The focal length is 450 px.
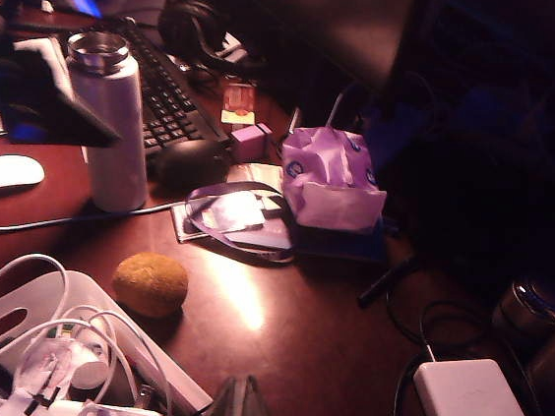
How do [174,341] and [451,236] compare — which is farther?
[451,236]

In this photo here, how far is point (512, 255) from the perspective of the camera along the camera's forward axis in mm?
575

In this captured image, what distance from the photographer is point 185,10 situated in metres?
0.772

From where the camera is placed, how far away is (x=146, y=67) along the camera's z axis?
0.757 metres

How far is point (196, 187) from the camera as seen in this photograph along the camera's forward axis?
0.602 meters

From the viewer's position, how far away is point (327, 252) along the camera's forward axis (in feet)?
1.764

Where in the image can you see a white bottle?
(112, 124)

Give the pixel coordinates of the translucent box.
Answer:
(21,312)

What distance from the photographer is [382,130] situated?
72.2 cm

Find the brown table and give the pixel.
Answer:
(296, 341)

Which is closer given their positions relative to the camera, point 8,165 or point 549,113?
point 8,165

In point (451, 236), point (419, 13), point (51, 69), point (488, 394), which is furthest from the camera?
point (451, 236)

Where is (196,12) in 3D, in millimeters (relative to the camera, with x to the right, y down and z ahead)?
(-140, -339, 781)

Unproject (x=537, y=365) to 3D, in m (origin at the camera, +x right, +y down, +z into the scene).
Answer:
(0.251, 0.152, 0.430)

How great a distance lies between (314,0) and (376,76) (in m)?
0.162

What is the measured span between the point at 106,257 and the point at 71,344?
0.166m

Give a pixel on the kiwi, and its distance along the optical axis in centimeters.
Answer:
(150, 284), 41.8 centimeters

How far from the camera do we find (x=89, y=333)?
1.155 ft

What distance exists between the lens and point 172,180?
23.24 inches

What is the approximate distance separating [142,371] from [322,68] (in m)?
0.605

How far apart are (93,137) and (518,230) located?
0.547 metres
